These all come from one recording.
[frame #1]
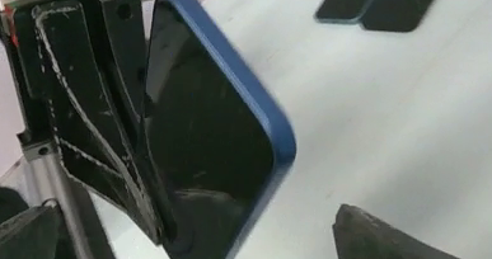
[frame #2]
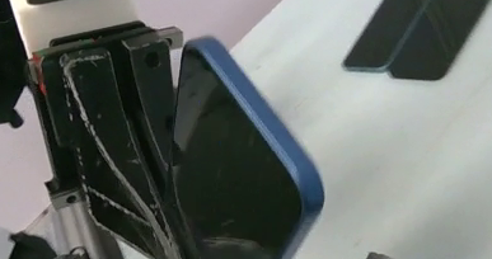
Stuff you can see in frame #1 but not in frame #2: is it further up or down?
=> down
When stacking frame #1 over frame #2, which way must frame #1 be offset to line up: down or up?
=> down
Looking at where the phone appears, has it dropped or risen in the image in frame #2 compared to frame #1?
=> dropped
